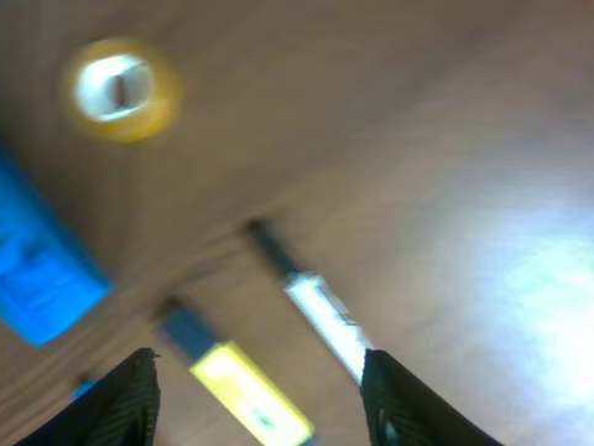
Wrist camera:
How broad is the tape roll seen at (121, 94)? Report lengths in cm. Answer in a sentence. Edge to edge, the tape roll seen at (121, 94) spans 7 cm.
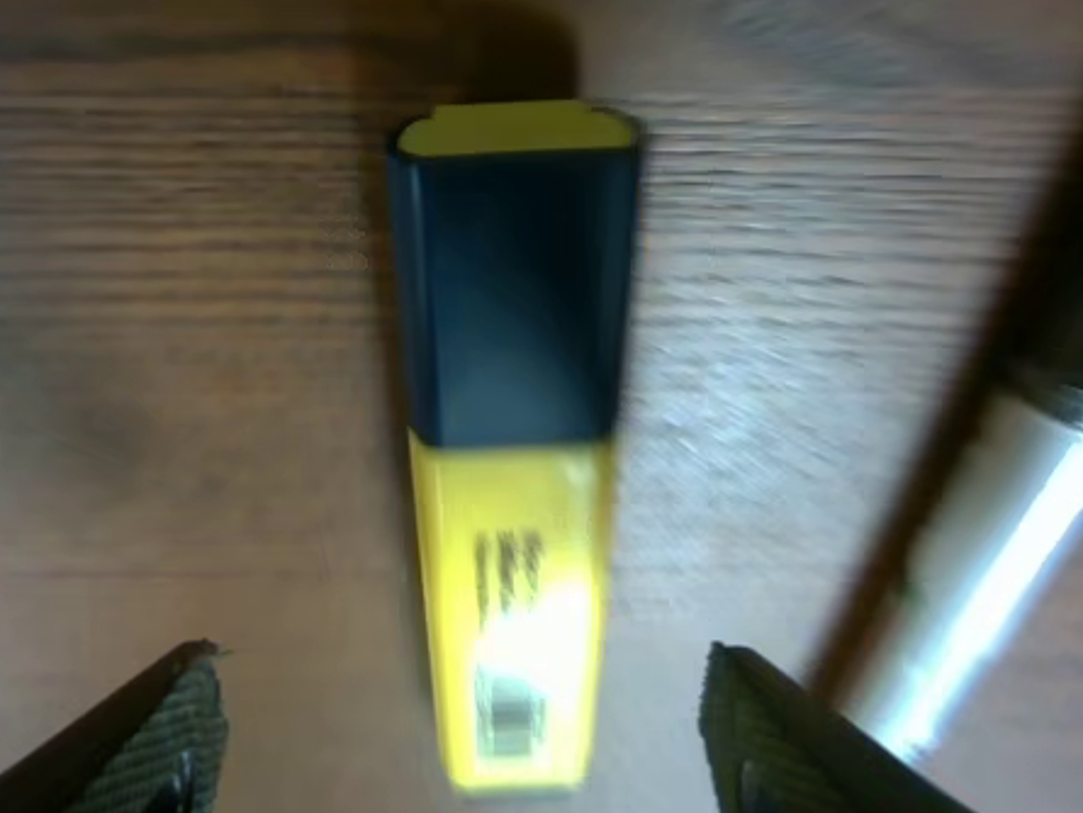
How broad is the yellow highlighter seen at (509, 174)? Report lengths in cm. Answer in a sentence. Edge to edge, the yellow highlighter seen at (509, 174) spans 2 cm.
